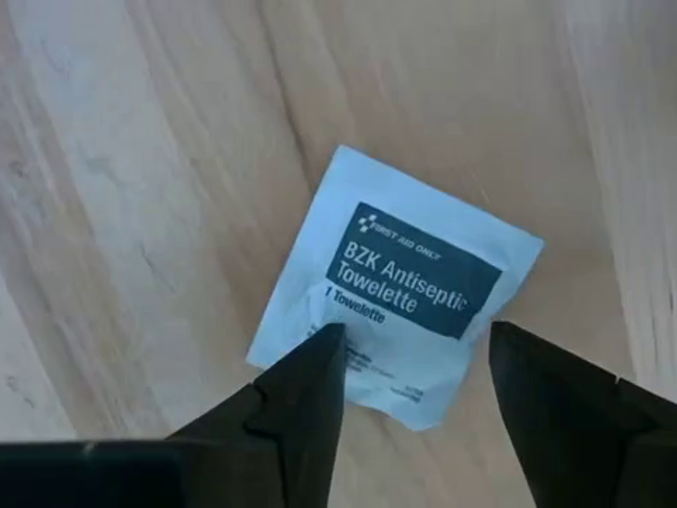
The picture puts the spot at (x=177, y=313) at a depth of 10.2cm.
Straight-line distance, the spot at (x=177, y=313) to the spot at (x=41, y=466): 6.6cm.
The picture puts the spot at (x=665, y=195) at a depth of 10.0cm.
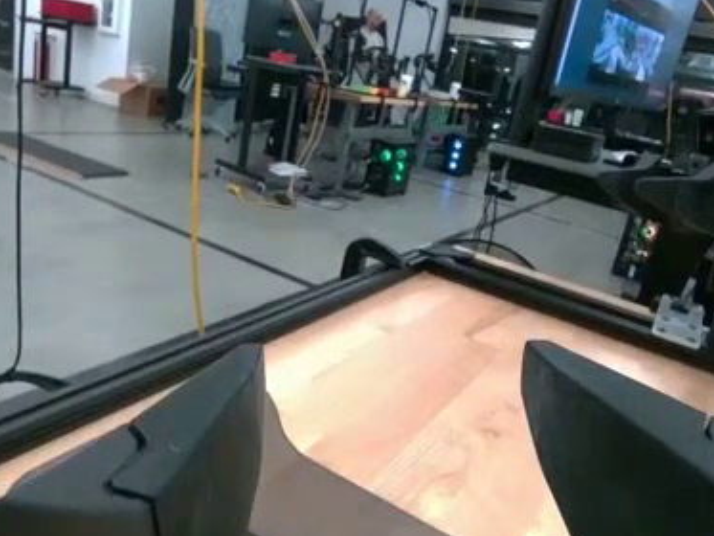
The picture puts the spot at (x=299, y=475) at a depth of 37.7cm.
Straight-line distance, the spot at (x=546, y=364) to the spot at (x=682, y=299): 79.1cm.
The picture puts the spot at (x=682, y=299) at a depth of 79.2cm.
